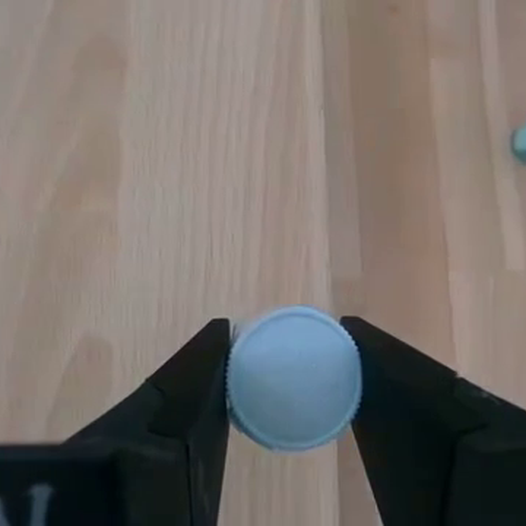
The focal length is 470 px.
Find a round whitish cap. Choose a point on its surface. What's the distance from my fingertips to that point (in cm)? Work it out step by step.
Where the fingertips would meet: at (292, 340), depth ≈ 10.9 cm
Round whitish cap: at (294, 364), depth ≈ 8.4 cm
Forward = object depth - fingertip depth = 8.4 - 10.9 = -2.5 cm
Right of the fingertips ≈ -0.2 cm
Down from the fingertips ≈ 0.0 cm
Distance = sqrt(forward^2 + right^2 + down^2) = sqrt((-2.5)^2 + (-0.2)^2 + 0.0^2) = 2.5 cm
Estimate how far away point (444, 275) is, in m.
0.255
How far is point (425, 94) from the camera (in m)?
0.276
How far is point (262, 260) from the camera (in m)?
0.204
